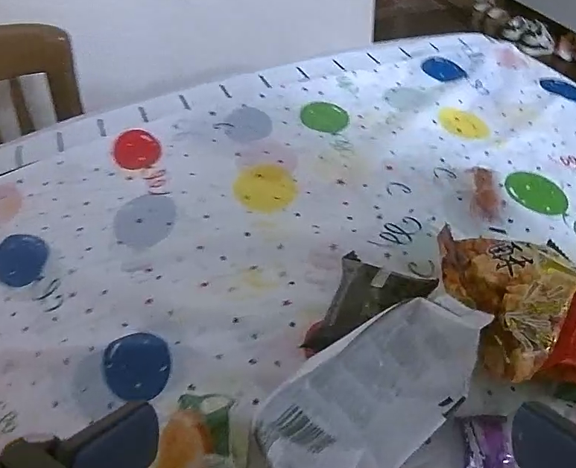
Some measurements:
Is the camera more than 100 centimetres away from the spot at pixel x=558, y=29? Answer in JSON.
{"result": true}
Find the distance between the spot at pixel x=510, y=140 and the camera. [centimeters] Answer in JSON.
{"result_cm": 42.1}
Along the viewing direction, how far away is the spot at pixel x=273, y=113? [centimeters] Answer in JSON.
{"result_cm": 45.4}
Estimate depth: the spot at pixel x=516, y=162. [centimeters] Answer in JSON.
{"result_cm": 40.0}
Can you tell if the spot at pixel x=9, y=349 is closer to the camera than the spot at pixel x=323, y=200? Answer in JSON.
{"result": true}
